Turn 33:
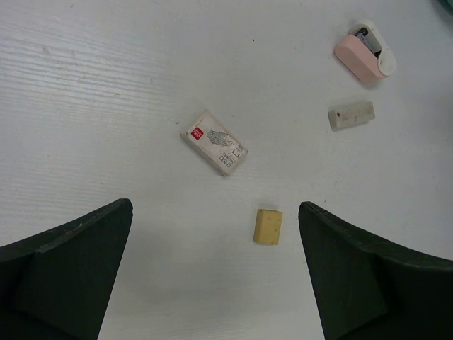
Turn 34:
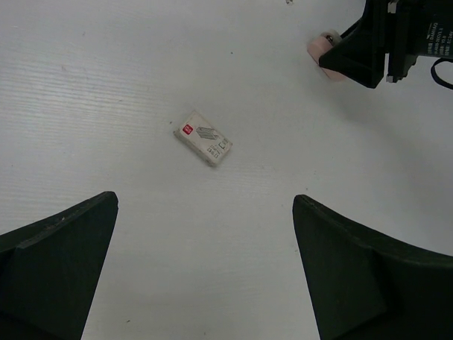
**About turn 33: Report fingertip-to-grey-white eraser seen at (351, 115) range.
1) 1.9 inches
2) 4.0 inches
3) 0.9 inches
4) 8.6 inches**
4

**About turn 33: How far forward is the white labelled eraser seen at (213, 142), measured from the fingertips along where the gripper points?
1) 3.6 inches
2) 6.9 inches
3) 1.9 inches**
1

